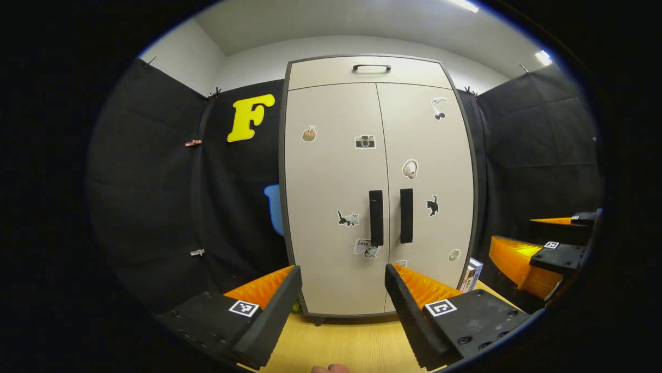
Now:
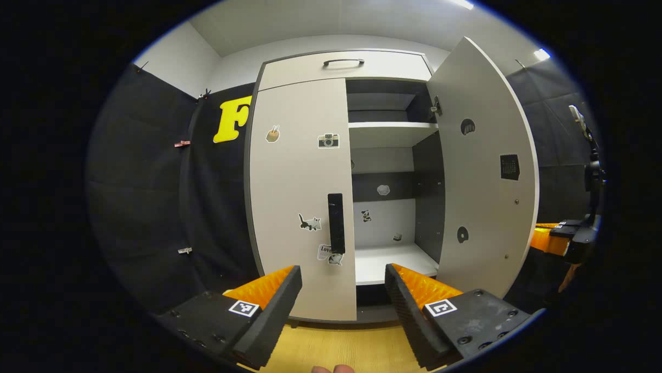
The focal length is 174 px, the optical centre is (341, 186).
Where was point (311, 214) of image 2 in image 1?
[350, 210]
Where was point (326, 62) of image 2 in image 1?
[355, 66]
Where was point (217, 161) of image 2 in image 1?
[232, 161]
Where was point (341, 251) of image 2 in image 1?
[379, 243]
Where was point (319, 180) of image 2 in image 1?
[357, 179]
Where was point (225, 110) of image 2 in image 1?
[238, 109]
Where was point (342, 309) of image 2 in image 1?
[373, 302]
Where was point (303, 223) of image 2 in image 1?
[341, 219]
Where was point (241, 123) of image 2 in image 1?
[257, 122]
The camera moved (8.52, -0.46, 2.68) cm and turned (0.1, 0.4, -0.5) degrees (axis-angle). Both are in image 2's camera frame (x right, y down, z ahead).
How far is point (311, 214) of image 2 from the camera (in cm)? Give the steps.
Match in image 1: (350, 210)
Lens distortion: small
Without the rotation = (350, 210) rotated by (-0.1, -0.4, 0.5) degrees = (349, 210)
Parallax in x = 349 - 311 = 38 px
Pixels from centre = 349 - 341 = 8 px
Depth = (focal length * move right - pixels from centre * move ahead) / parallax = (174 * 8.52 - 8 * 2.68) / 38 = (1482.48 - 21.44) / 38 = 1461.04 / 38 = 38.4 cm
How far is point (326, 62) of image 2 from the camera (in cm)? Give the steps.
Match in image 1: (355, 66)
Lens distortion: too large to triangulate
Depth ~ 38.0 cm
